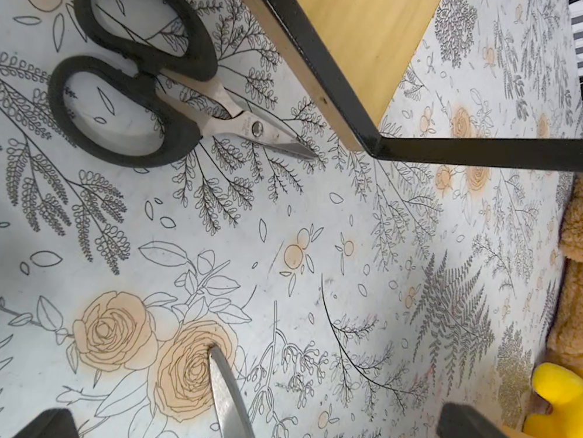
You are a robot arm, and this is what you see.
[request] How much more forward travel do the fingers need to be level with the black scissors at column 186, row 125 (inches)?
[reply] It's 2.9 inches.
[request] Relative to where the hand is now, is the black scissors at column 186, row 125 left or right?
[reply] Left, I think.
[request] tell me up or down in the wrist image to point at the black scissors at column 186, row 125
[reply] Up, in its own frame.
